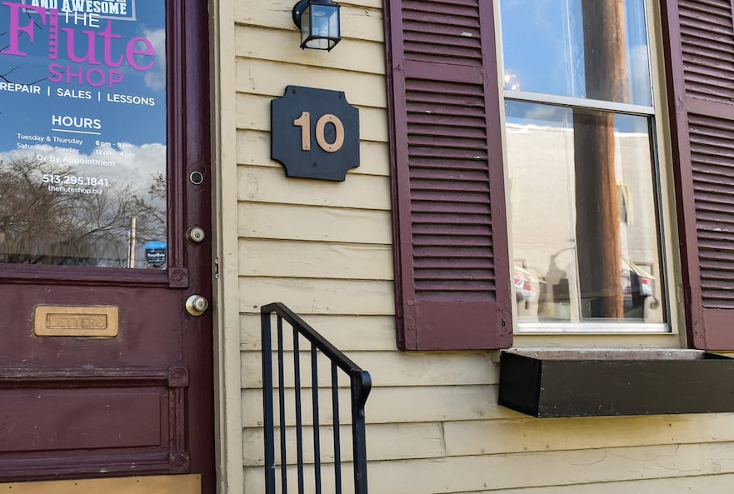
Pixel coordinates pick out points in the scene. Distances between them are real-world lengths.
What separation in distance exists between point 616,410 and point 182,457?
1.43 metres

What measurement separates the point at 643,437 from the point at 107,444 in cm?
189

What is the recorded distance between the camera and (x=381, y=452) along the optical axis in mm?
3033

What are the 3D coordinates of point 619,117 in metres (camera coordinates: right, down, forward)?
(0.98, -0.51, 3.74)

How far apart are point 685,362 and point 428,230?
3.33 ft

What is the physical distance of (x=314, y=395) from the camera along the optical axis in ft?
8.30

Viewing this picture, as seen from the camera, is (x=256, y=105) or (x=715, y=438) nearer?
(x=256, y=105)

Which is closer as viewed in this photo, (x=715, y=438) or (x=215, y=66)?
(x=215, y=66)

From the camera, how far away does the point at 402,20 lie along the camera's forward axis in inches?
129

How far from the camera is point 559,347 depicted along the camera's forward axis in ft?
11.1

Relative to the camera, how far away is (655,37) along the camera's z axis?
3.82m

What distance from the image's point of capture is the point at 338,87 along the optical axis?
3153mm

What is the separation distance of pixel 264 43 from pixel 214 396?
3.67 feet

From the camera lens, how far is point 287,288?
2.99 m

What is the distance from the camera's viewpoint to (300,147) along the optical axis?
305cm

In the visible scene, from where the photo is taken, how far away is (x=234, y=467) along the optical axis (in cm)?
280

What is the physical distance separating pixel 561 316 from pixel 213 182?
1.36m

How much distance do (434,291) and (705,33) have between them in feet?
5.47

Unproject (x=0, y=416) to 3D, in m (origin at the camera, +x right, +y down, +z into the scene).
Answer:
(-1.02, 0.47, 2.68)

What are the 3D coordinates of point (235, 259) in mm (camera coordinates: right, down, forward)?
(-398, 37, 2906)
